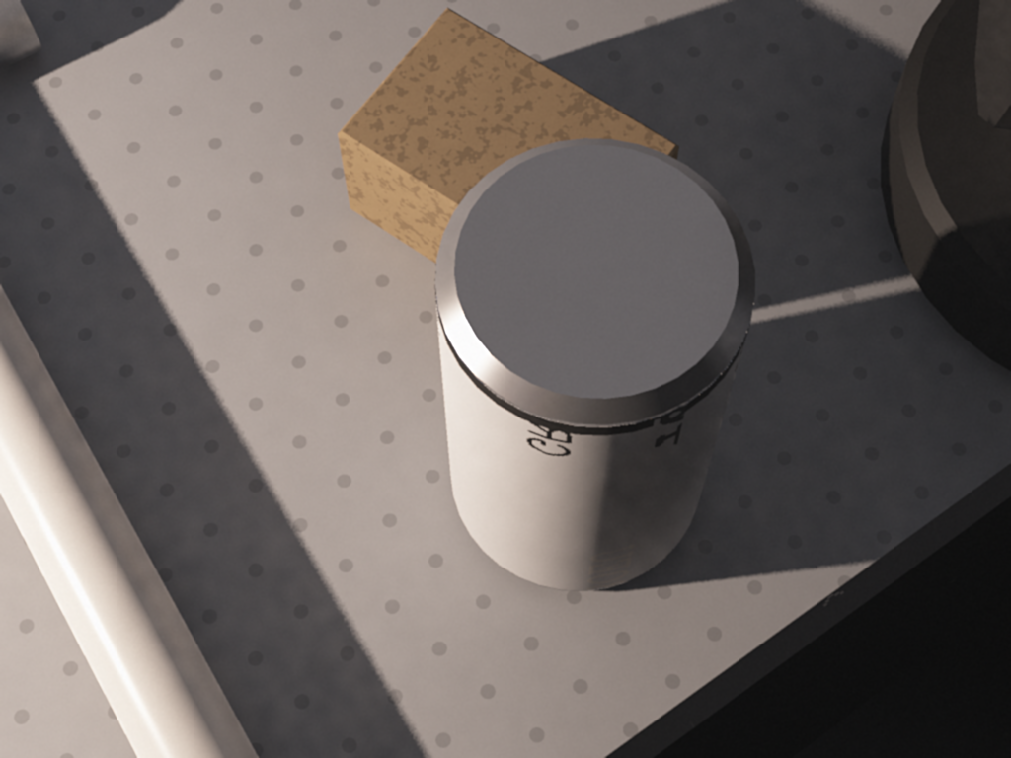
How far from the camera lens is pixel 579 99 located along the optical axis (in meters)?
0.474

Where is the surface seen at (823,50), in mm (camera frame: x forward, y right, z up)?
(530, 94, 97)

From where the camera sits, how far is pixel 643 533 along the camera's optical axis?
42.7 centimetres

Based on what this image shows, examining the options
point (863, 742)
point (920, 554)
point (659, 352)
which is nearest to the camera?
point (920, 554)

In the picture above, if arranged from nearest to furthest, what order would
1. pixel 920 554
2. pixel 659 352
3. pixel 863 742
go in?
pixel 920 554, pixel 659 352, pixel 863 742

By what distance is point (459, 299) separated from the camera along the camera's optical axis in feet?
1.188

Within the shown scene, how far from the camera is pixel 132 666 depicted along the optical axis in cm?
43.1

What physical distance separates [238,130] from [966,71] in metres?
0.206

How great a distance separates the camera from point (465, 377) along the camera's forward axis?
368 mm

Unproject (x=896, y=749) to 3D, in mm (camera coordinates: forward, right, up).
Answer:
(445, 97, -92)

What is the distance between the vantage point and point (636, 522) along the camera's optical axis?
0.417 m

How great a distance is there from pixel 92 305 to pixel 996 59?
0.816 ft

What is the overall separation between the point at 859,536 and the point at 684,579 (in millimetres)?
48

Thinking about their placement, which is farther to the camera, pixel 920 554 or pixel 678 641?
pixel 678 641

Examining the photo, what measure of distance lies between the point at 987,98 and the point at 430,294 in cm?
16.0

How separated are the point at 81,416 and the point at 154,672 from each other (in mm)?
87

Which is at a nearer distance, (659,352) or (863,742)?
(659,352)

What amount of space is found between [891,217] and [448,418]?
0.156 metres

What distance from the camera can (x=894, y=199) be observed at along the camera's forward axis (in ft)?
1.617

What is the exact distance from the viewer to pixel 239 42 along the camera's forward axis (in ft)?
1.744

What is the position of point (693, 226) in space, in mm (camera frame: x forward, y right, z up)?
(369, 39, 31)

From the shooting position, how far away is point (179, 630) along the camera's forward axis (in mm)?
440
